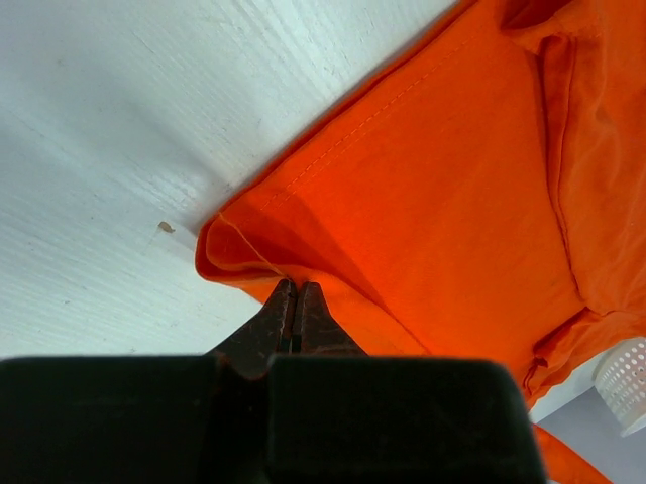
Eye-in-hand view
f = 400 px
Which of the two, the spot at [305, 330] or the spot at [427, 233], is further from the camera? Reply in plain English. The spot at [427, 233], it's more distant.
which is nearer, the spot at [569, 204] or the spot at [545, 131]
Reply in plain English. The spot at [545, 131] is nearer the lens.
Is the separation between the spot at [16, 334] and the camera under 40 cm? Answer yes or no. Yes.
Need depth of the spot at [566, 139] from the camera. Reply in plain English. Somewhere near 20.7 cm.
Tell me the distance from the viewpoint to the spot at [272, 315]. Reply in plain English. About 10.8 cm.
